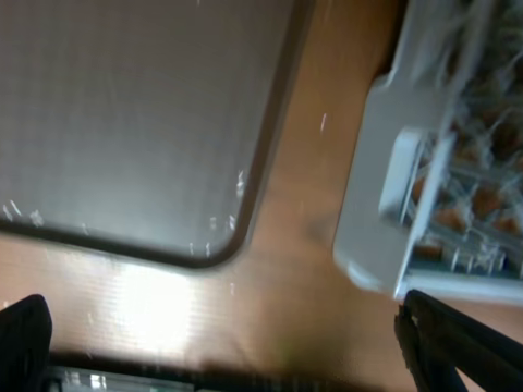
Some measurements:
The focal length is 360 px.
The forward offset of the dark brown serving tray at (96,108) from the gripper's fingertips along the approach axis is 22.7 centimeters.
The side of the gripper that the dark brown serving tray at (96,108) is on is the left.
